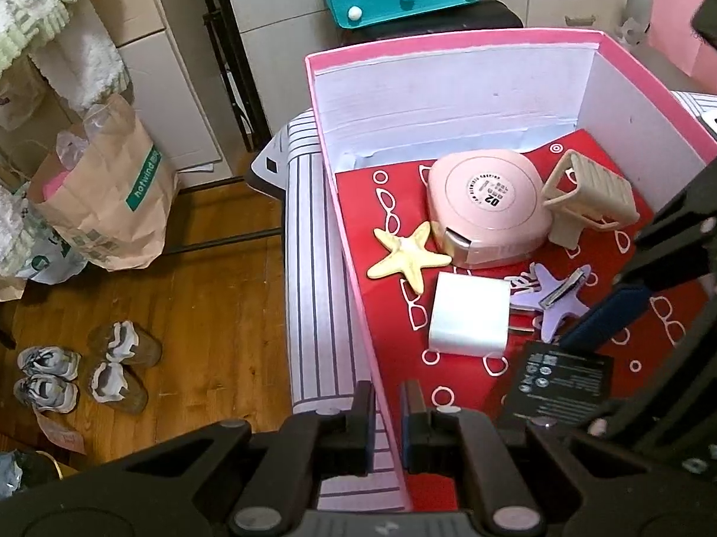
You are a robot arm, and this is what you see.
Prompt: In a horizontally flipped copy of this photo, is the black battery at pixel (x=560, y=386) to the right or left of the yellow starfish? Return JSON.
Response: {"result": "left"}

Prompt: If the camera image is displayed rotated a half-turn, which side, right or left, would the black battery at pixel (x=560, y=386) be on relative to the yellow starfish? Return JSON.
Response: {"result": "left"}

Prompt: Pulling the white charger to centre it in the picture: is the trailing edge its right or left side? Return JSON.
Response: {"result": "right"}

